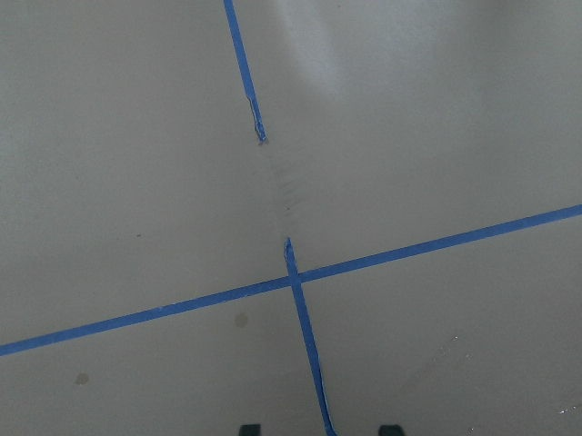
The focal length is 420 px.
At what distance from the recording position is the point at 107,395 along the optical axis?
403 mm

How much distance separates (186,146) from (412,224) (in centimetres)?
24.9

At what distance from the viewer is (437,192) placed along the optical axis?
43.1cm

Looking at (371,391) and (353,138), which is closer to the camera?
(371,391)

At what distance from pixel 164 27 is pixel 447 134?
337 millimetres

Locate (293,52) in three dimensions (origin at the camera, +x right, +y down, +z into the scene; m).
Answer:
(0.002, -0.187, 0.469)

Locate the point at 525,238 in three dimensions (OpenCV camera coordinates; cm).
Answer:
(23.1, 1.8, 41.8)

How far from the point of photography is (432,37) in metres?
0.47

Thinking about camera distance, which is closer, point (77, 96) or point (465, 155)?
point (465, 155)

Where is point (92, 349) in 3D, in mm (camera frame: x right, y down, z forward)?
(-194, 126, 413)

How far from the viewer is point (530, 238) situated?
0.42 metres

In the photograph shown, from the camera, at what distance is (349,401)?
0.39 m

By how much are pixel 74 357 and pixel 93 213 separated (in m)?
0.14

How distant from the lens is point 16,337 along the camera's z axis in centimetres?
41.7

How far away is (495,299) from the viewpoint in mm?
408

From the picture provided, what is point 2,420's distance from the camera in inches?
15.84

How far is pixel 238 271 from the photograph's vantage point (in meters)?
0.42

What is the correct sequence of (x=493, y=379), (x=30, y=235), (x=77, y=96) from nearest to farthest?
(x=493, y=379) < (x=30, y=235) < (x=77, y=96)

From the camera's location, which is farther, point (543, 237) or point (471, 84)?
point (471, 84)

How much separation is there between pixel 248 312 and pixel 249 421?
0.327 feet

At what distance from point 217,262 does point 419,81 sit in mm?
288

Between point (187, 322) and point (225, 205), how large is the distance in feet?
0.40

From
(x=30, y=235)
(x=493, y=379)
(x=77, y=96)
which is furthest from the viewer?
(x=77, y=96)
